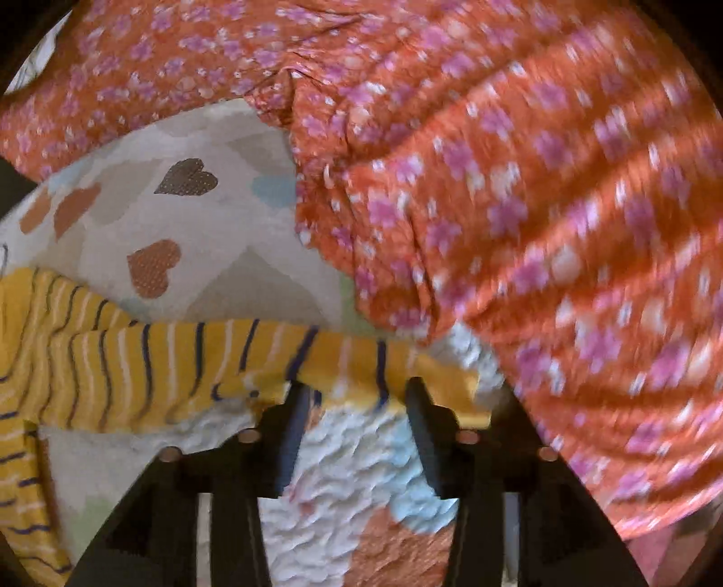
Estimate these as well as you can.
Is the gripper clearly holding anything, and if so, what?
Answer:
No, its jaws look open
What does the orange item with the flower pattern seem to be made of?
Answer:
Soft woven fabric
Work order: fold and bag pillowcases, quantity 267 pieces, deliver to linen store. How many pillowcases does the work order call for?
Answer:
267 pieces
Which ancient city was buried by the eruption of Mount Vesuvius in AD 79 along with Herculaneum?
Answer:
Pompeii
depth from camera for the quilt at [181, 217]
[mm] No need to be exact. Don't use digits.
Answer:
two hundred forty-eight millimetres
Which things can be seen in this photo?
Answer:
An orange floral cloth, a yellow striped garment, a pale heart-patterned bedcover and a black gripper.
